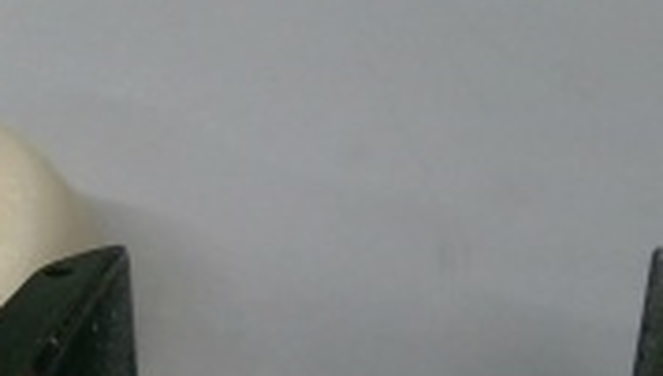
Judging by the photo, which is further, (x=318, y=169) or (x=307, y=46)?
(x=307, y=46)

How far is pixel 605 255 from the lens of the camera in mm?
152

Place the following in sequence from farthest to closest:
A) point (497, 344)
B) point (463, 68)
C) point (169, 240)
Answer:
1. point (463, 68)
2. point (169, 240)
3. point (497, 344)

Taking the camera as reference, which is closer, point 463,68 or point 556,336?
point 556,336

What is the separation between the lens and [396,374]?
0.453 ft

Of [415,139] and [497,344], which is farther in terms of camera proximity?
[415,139]

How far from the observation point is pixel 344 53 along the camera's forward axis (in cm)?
19.3

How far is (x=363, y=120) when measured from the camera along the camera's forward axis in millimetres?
179

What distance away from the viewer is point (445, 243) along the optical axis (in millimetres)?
156

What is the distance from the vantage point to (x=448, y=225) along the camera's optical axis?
0.520ft

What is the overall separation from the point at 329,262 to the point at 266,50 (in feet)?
0.210

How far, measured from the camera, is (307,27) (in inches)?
7.89

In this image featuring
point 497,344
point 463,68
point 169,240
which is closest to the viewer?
point 497,344

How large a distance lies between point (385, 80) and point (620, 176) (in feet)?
0.182

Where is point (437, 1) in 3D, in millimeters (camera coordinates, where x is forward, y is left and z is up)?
(203, -26, 45)

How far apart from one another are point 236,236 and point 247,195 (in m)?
0.010

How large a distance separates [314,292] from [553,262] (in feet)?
0.147

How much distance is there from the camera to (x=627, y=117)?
6.86 inches

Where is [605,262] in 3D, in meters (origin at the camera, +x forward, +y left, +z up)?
(0.151, -0.051, -0.014)

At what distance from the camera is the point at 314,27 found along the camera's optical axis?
0.200 m

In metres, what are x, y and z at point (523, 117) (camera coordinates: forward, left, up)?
(0.176, -0.041, 0.015)

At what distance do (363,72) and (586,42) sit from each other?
0.052 m
